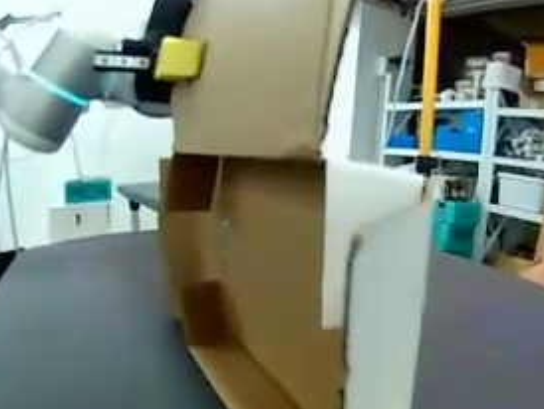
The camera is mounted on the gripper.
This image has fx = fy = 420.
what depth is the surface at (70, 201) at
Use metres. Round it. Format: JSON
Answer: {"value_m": 2.6}
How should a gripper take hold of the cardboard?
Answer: Pinch it gently by a thin edge or flap so that it doesn't get crushed.
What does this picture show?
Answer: A brown and white cardboard box stands on a dark table, with a grey robot arm at the upper left and storage shelves in the background.
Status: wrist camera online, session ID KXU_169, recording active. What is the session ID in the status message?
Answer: The session ID is KXU_169.
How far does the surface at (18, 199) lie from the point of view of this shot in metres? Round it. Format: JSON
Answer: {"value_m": 2.6}
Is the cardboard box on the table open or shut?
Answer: It is open, with its inside in view.
